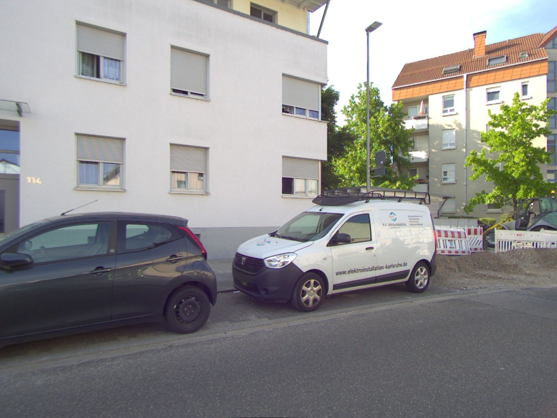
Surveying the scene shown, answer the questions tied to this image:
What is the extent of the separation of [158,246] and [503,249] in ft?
40.5

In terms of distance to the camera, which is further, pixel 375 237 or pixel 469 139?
pixel 469 139

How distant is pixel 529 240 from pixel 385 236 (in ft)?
30.7

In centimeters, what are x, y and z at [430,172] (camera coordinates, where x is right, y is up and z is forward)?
(1306, 300, 2998)

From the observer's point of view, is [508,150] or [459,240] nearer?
[459,240]

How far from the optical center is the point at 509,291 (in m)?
6.80

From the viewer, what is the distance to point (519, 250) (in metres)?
12.0

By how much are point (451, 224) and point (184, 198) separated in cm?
1015

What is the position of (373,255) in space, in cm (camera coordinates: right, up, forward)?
(170, -79, 621)

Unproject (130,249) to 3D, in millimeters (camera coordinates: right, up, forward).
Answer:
(-1721, -449, 3915)

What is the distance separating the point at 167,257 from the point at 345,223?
10.9ft

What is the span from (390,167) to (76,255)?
30.9 m

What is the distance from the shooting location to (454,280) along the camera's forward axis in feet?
25.7

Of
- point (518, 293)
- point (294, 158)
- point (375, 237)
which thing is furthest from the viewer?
point (294, 158)

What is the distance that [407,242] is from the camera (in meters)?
6.78

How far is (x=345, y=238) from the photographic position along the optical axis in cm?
578

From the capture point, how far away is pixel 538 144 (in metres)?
26.3

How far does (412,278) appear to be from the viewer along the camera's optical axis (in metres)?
6.84

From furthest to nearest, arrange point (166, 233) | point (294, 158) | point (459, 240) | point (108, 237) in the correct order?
1. point (459, 240)
2. point (294, 158)
3. point (166, 233)
4. point (108, 237)

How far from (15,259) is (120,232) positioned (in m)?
1.03

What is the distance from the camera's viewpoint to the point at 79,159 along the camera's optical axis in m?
8.85

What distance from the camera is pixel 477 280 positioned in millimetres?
7854
